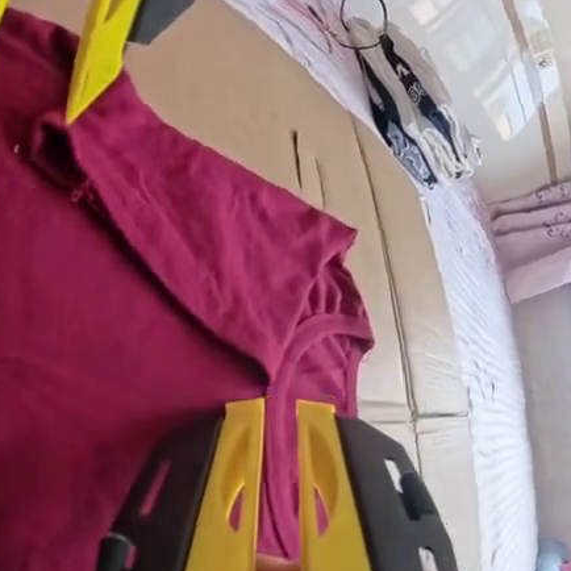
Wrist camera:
the surface at (46,169) distance to camera: 18.0 cm
more distant of the surface at (551,525) / the surface at (124,163): the surface at (551,525)
the surface at (146,273) to the surface at (124,163) straight line: 6.9 cm
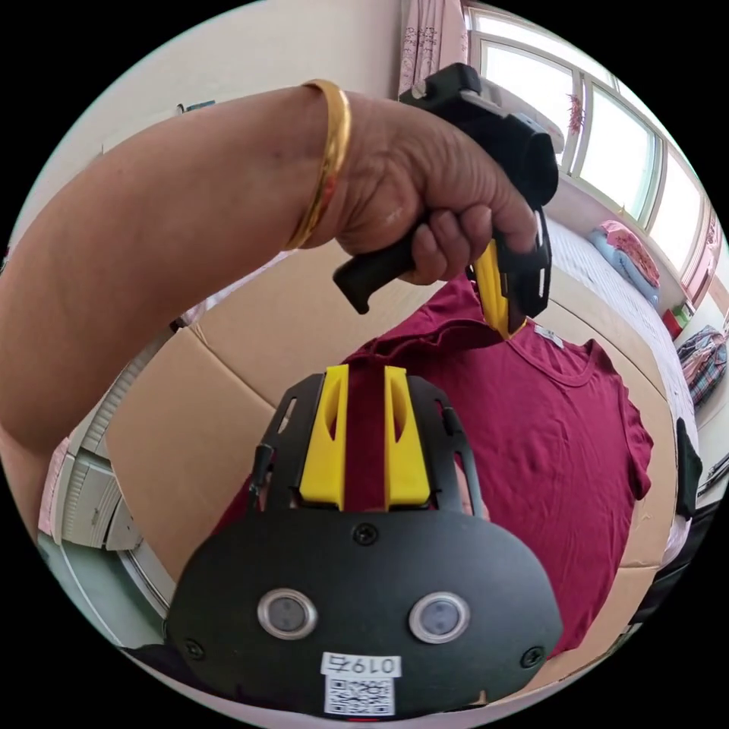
the surface at (359,482) distance to camera: 20.2 cm
more distant of the surface at (492,355) / the surface at (280,314): the surface at (280,314)
the surface at (492,355) to the surface at (385,346) straight line: 16.9 cm
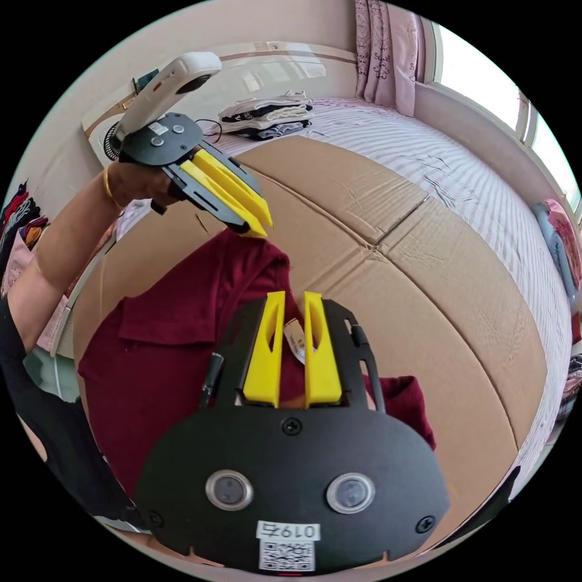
the surface at (227,239) distance to camera: 27.8 cm
more distant of the surface at (278,222) / the surface at (351,280): the surface at (278,222)
the surface at (227,239) to the surface at (206,268) straight line: 6.4 cm
